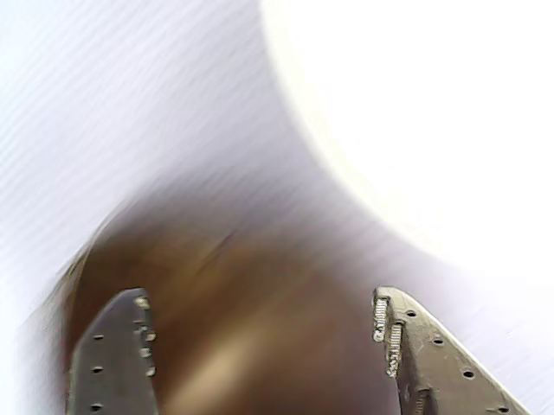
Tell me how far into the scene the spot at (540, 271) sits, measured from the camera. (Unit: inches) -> Depth: 7.8 inches.
